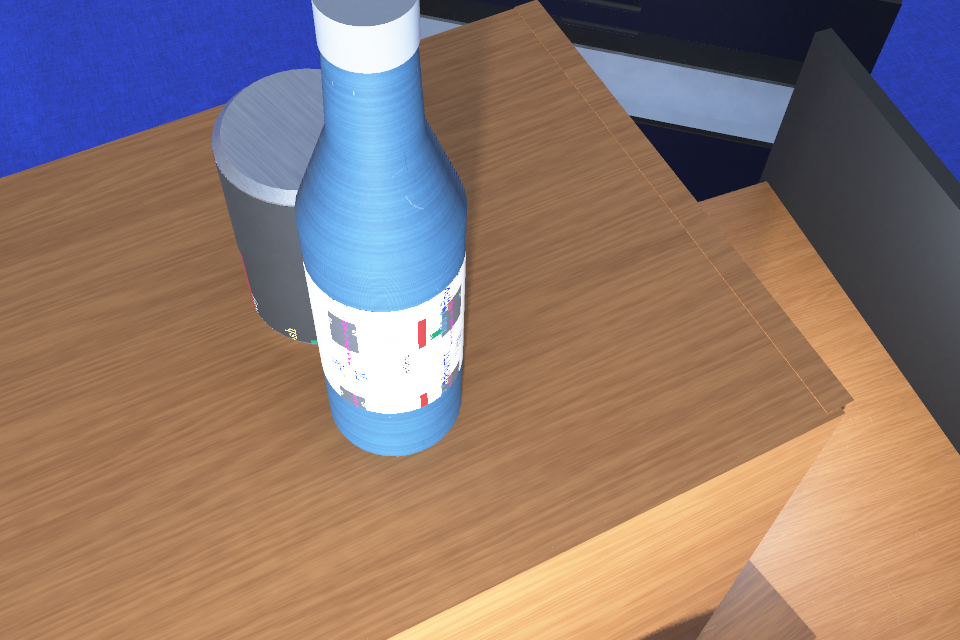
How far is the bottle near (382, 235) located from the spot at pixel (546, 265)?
It comes to 195 millimetres.

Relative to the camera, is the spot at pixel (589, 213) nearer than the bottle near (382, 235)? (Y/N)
N

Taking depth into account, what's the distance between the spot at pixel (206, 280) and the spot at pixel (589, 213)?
roughly 195 millimetres

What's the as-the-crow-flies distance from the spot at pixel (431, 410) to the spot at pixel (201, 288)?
I'd say 144 millimetres.

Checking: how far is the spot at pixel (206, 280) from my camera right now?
Roughly 522 millimetres from the viewpoint.

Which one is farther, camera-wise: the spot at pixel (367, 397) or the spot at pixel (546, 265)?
My answer is the spot at pixel (546, 265).

